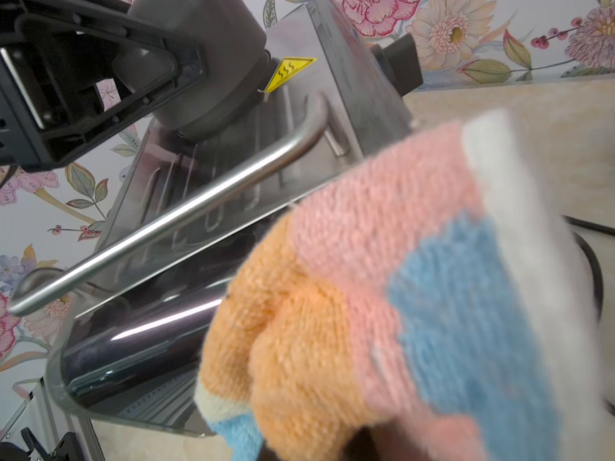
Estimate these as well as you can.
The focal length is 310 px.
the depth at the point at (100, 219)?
approximately 683 mm
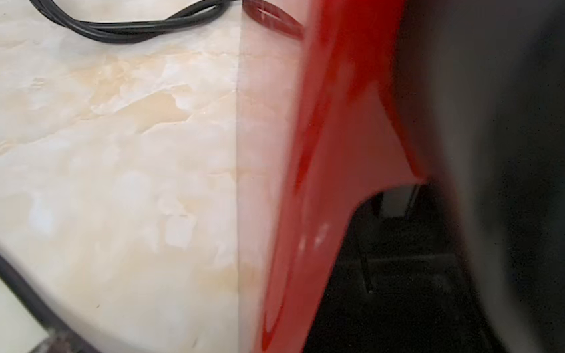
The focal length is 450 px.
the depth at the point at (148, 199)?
approximately 226 mm
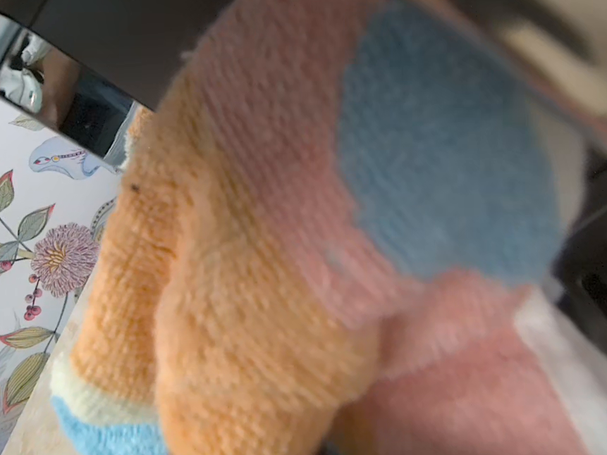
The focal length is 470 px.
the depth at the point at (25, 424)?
approximately 517 mm
